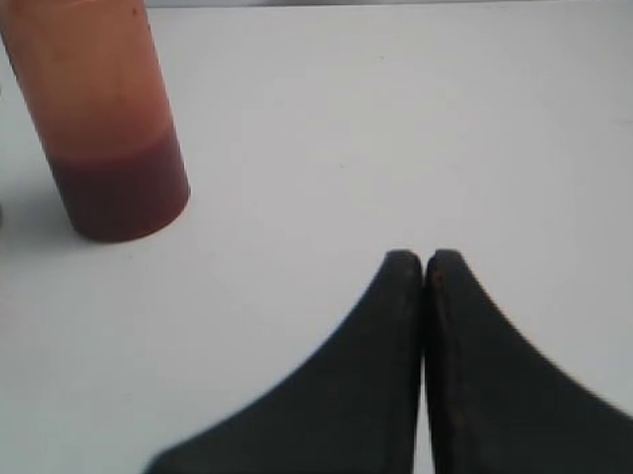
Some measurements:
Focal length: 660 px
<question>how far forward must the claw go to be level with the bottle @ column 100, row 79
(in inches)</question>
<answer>9.7 inches</answer>
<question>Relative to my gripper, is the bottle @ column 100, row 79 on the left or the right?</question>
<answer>Left</answer>
